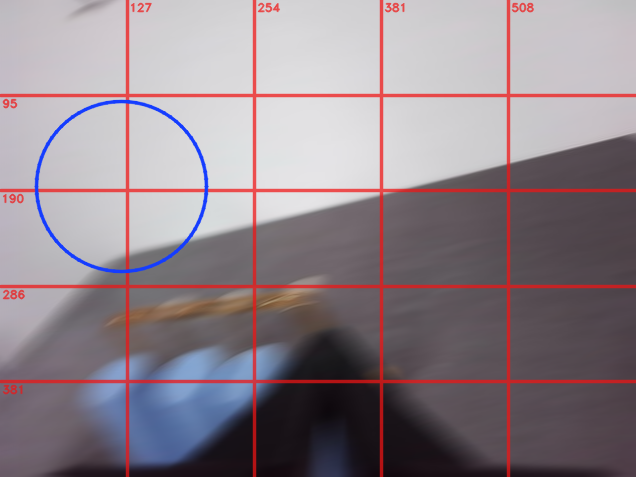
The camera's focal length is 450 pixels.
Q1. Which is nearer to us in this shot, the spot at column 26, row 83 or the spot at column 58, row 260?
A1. The spot at column 26, row 83, by the look of it.

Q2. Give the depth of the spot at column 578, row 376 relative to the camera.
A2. It's 355 millimetres away.

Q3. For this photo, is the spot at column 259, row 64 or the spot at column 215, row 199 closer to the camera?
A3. The nearer one is the spot at column 259, row 64.

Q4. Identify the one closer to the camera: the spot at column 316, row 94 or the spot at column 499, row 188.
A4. The spot at column 499, row 188.

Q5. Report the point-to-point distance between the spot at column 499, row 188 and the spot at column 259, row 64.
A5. Around 405 millimetres.

